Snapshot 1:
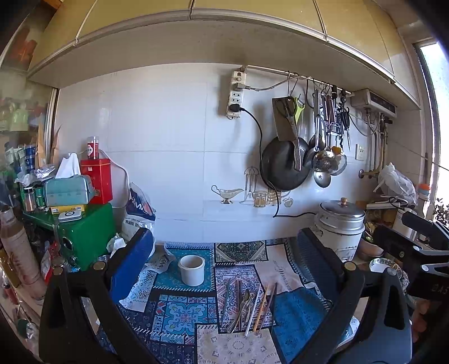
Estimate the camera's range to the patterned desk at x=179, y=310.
412 mm.
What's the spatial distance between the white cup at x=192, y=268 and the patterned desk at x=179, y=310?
About 154 mm, straight-line.
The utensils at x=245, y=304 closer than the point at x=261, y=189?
Yep
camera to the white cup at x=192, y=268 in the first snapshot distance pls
Depth: 513 mm.
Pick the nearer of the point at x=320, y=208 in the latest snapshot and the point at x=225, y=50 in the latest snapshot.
Looks like the point at x=225, y=50 in the latest snapshot.
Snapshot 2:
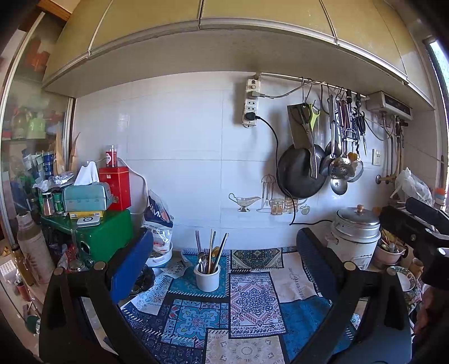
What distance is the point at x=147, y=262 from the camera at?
That's 570 mm.
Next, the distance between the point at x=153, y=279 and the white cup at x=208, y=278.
Roughly 209 mm.
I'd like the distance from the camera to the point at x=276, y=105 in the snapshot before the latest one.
The depth is 603 mm.
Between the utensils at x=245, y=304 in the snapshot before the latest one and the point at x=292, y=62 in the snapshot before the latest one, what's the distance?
It's about 882 mm.
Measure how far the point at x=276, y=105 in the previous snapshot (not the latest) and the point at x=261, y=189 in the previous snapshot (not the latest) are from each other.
Best guess: 352 mm.
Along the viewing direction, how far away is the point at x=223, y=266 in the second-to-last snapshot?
Around 669 mm.
